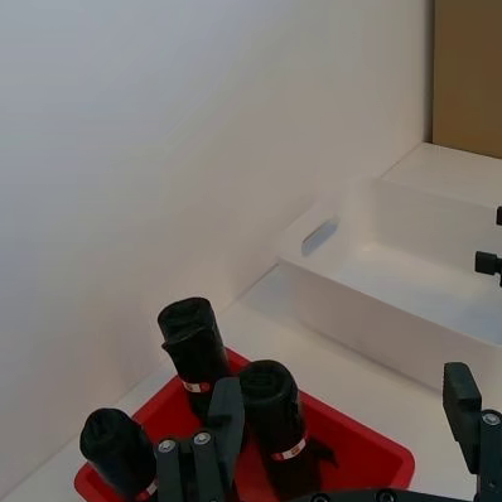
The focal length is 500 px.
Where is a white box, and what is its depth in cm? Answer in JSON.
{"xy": [377, 261], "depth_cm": 69.9}
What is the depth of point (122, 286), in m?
0.522
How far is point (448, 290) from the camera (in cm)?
64.3
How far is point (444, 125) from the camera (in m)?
0.944
